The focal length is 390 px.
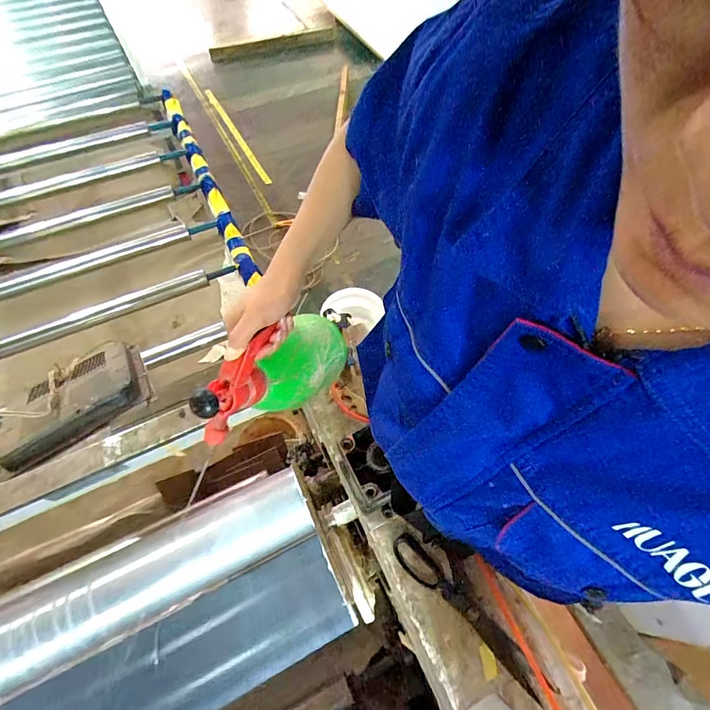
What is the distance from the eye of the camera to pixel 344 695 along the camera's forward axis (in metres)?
0.826

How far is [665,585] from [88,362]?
1.077 metres

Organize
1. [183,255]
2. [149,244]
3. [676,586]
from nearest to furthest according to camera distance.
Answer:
1. [676,586]
2. [149,244]
3. [183,255]

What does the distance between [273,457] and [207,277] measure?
683mm

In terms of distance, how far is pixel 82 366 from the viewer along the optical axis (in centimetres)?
91.1

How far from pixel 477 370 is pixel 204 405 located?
0.892 feet

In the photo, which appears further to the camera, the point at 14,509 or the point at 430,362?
the point at 14,509

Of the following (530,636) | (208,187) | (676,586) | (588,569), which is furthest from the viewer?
(208,187)

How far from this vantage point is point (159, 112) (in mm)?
1909

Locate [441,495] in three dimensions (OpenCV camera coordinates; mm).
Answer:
(71, 115, 319)

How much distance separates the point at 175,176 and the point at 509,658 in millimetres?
2784

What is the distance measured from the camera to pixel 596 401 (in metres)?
0.204

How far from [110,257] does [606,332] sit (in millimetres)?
1613

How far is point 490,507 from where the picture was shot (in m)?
0.282

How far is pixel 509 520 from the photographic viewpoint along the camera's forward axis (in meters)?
0.272

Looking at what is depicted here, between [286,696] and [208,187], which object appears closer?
[286,696]

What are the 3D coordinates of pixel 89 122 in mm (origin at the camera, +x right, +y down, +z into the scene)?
(-1280, -1121, 1875)

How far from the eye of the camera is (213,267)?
2420 millimetres

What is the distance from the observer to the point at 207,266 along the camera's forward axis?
2432mm

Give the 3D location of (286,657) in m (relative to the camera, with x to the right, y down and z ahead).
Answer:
(-0.125, 0.554, 0.712)

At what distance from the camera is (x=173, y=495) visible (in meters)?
1.165

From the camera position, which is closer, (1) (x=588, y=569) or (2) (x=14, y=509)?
(1) (x=588, y=569)

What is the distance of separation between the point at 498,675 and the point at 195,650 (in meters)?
0.533
